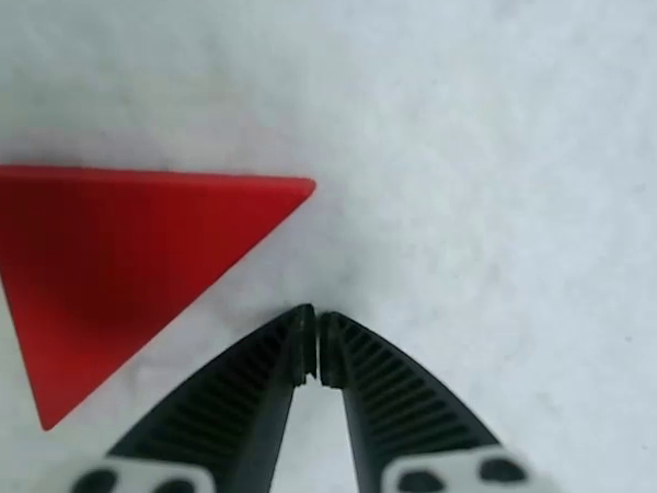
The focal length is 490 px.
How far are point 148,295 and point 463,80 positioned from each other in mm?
77

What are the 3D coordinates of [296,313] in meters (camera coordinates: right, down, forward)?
(-0.007, 0.015, 0.111)

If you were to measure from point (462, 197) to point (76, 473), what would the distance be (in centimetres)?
8.3

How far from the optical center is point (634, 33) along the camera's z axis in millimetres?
87

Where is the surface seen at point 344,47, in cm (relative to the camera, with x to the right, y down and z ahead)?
(0.3, -3.7, 9.1)

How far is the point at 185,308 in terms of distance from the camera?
10.8 cm

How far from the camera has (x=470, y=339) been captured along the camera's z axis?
11.5cm

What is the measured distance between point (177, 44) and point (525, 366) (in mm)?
103

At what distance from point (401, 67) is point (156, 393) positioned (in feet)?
0.324

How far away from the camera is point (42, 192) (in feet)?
0.323

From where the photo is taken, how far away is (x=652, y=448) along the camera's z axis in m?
0.125

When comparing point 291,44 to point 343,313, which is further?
point 343,313

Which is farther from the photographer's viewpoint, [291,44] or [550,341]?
[550,341]

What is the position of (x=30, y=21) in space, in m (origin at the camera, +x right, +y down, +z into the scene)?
(-0.056, -0.042, 0.093)

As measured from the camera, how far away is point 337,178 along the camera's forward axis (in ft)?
0.333

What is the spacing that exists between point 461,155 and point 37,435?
0.439 ft

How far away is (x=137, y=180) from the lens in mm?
98

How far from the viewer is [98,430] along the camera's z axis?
0.135 meters

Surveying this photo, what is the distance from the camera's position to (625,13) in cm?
8.6
